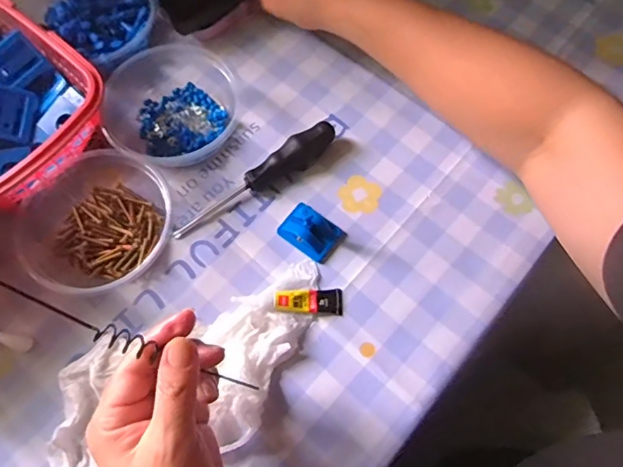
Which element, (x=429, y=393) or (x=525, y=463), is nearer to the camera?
(x=429, y=393)

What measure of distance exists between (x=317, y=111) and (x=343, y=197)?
0.298 ft

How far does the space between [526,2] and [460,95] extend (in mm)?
206

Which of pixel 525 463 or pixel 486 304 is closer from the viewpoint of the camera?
pixel 486 304

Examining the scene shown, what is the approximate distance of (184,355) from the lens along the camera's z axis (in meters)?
0.264

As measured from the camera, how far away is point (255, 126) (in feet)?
1.474

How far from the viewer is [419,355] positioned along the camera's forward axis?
373 mm

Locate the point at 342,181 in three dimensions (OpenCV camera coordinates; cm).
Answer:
(2.7, -4.5, 42.6)

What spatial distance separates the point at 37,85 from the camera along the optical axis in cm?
41.4

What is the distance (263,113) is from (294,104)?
0.030 metres

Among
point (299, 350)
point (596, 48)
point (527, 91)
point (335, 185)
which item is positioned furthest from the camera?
point (596, 48)

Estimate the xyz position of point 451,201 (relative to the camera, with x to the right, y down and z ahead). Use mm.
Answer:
(119, -27, 418)

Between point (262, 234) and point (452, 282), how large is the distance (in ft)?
0.520

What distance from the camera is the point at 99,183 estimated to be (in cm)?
41.5

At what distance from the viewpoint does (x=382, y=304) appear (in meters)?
0.389

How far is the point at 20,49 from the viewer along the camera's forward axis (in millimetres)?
406

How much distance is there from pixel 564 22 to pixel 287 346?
40.8cm

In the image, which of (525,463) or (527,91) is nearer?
(527,91)

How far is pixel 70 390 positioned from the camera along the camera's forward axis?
0.361 meters

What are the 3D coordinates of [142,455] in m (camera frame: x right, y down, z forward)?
(-0.086, 0.113, 0.251)

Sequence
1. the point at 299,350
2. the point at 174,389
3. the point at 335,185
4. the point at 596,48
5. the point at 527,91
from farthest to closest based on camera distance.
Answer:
the point at 596,48
the point at 335,185
the point at 299,350
the point at 527,91
the point at 174,389

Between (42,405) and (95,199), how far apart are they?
16.3cm

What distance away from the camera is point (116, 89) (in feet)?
1.520
